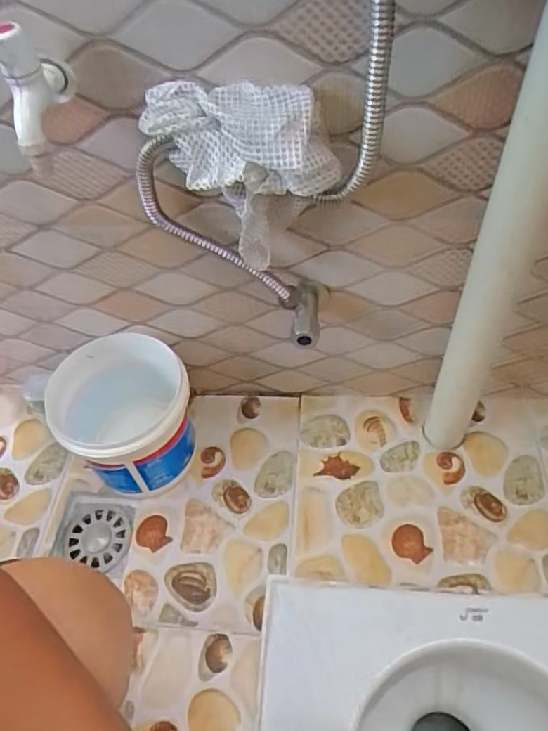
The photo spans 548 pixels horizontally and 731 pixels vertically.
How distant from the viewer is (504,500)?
2.172ft

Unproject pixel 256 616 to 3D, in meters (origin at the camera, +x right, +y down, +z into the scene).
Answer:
(-0.019, 0.269, 0.611)

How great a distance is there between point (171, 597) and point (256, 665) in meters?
0.116

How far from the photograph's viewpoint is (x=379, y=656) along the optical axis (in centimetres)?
58.0

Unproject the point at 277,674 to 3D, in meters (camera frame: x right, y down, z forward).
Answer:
(0.003, 0.311, 0.579)

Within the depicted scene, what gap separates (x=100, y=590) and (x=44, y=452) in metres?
0.423

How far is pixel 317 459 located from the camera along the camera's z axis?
71.4 centimetres

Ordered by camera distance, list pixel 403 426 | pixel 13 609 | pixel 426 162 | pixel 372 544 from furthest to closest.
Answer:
pixel 403 426
pixel 372 544
pixel 426 162
pixel 13 609

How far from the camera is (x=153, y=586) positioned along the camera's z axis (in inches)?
25.10

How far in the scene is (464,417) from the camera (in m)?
0.685

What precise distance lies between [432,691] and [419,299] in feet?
1.546

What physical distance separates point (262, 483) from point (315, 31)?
1.626 ft

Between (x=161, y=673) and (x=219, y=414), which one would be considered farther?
(x=219, y=414)

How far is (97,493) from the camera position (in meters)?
0.719

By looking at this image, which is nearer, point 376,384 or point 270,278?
point 270,278

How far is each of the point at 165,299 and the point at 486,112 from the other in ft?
1.254

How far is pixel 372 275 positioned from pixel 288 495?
0.286 metres

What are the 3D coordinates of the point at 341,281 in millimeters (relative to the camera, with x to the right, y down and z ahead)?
(72, -91, 600)

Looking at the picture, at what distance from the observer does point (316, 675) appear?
22.63 inches

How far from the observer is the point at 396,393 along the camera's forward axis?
29.60 inches

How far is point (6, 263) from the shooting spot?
0.622 m

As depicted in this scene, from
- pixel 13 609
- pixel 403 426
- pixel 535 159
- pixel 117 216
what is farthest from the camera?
pixel 403 426

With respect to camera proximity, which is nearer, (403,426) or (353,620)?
(353,620)
